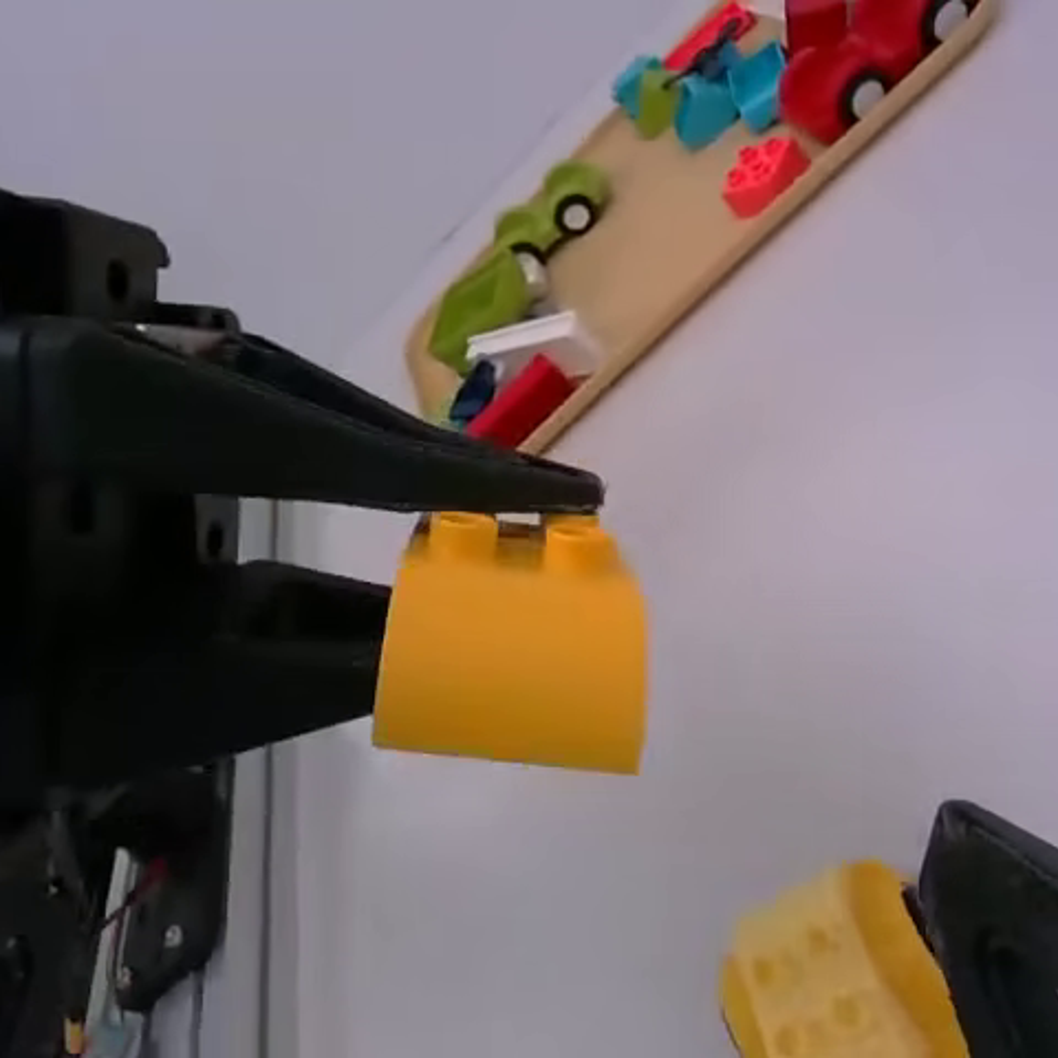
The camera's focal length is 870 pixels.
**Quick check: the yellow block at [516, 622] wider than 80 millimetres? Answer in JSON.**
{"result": false}

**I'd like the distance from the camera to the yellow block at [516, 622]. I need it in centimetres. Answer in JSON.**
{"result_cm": 11.0}

